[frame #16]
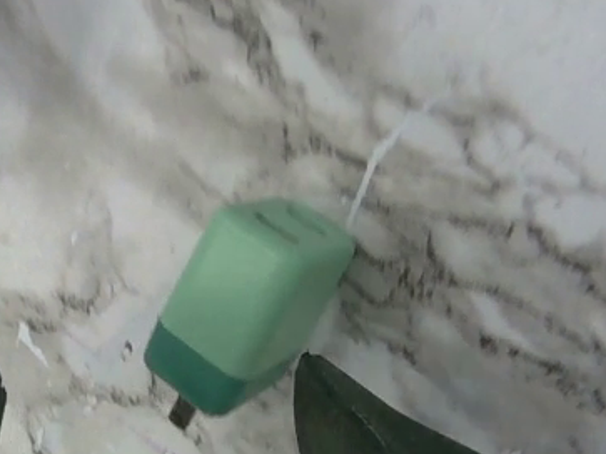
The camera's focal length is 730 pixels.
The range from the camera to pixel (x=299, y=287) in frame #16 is 6.4 inches.
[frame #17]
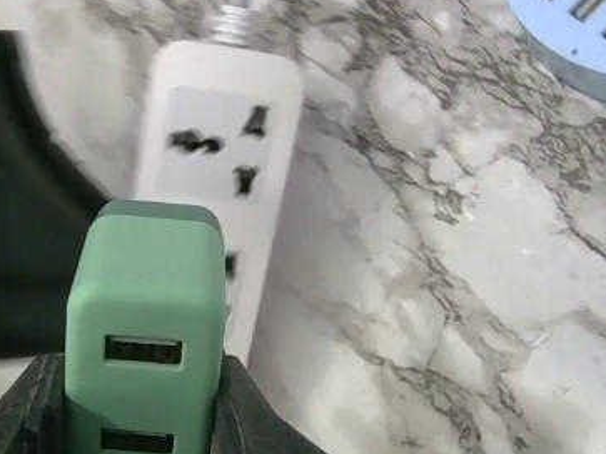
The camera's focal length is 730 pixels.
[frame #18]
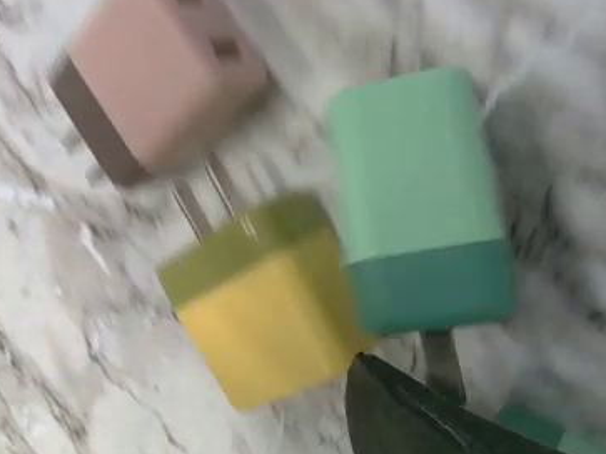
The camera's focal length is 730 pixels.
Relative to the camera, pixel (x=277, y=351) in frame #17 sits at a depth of 11.5 inches.
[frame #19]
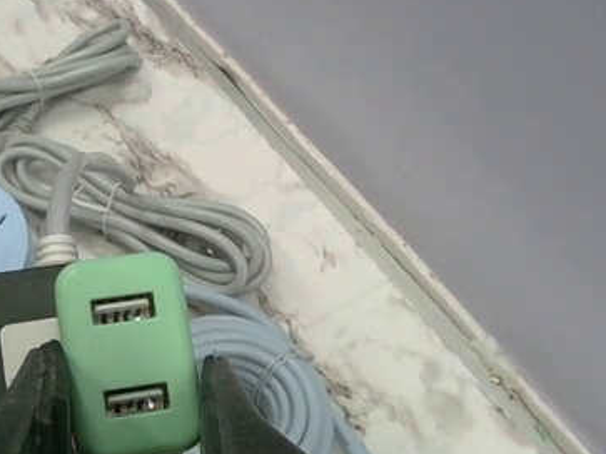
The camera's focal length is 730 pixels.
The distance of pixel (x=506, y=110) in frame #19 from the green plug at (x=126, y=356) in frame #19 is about 10.7 inches.
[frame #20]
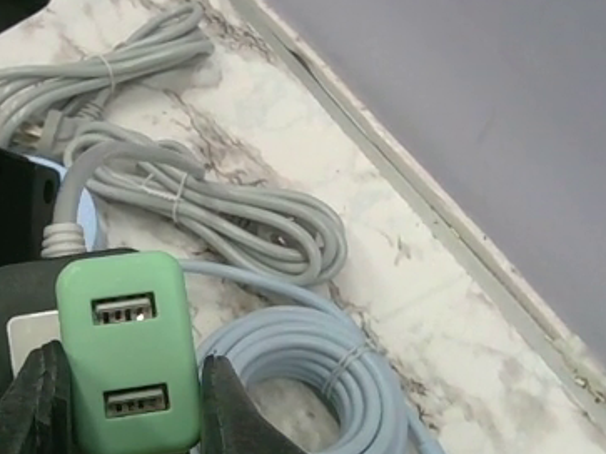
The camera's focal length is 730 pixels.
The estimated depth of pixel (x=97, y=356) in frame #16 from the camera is 9.0 inches.
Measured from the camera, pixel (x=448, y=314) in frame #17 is 10.5 inches away.
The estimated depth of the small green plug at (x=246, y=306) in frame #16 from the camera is 6.3 inches.
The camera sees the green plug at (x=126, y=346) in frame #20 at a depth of 5.3 inches.
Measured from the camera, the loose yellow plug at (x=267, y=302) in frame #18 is 6.8 inches away.
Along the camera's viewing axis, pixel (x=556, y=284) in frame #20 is 16.6 inches out.
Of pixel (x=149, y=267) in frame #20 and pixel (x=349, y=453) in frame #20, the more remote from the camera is pixel (x=349, y=453) in frame #20.
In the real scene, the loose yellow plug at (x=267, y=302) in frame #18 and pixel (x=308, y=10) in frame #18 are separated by 2.8 inches, point to point.
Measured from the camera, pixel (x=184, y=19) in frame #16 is 8.0 inches away.
